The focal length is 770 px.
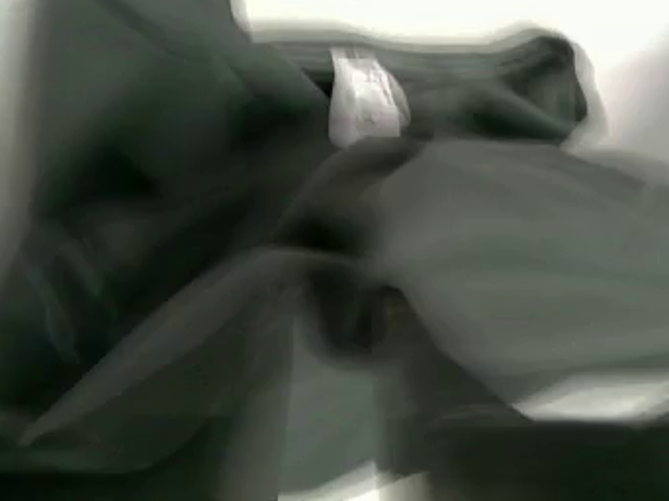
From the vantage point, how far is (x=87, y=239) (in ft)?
0.765

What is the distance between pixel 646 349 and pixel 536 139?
0.097 metres

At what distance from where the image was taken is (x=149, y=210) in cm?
23.7

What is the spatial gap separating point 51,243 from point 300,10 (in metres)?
0.105

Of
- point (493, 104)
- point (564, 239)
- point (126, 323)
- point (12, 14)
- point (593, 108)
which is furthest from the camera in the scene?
point (593, 108)

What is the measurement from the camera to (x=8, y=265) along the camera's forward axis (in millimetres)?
233

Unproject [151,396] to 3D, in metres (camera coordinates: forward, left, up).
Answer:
(0.096, 0.023, -0.018)

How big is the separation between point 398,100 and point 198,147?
7.2cm

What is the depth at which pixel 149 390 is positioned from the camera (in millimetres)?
97

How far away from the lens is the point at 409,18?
0.265 m

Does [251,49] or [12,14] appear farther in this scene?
[251,49]

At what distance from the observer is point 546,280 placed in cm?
21.6

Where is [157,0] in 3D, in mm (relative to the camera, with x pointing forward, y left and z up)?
(203, 47, 67)

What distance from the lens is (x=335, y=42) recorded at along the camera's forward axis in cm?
25.4

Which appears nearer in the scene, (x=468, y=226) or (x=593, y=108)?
(x=468, y=226)

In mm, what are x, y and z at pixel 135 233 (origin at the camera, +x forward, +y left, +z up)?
(236, 60, 5)

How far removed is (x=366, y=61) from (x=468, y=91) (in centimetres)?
4.3

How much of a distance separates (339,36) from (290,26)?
0.064ft

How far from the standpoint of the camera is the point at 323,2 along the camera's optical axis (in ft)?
0.799

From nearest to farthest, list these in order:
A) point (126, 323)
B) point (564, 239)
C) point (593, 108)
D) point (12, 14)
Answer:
point (12, 14) < point (564, 239) < point (126, 323) < point (593, 108)

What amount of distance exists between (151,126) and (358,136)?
6.7 cm

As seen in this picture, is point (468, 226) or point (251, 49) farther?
point (251, 49)

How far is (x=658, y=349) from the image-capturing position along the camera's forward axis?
0.248m
